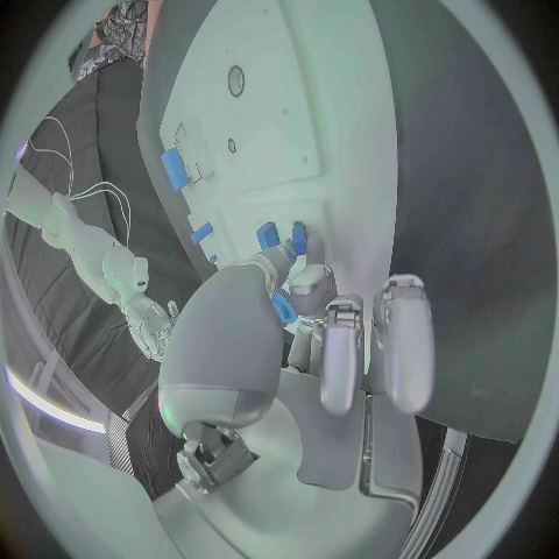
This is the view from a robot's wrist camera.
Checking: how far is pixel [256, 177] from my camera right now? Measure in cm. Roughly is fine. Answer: 14 centimetres.
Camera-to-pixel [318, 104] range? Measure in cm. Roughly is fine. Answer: 7 centimetres.
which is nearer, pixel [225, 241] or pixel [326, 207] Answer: Pixel [326, 207].
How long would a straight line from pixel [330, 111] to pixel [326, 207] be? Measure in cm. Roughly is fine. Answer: 6 centimetres.
